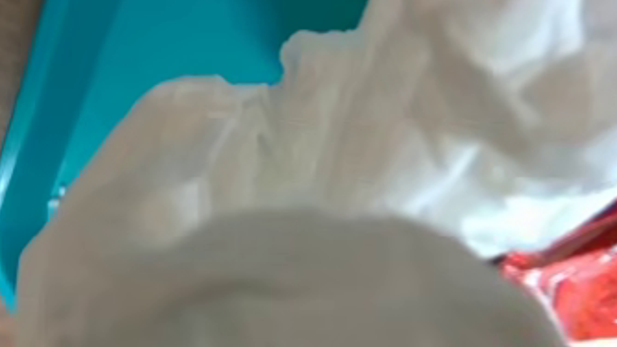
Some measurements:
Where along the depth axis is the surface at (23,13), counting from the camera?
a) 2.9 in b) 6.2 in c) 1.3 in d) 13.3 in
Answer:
b
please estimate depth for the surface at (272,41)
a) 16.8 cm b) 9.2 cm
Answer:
a
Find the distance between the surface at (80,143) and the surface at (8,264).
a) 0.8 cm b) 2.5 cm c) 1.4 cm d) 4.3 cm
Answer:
d
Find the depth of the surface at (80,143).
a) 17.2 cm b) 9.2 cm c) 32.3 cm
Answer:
a
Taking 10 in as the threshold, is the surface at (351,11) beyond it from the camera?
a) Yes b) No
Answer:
b
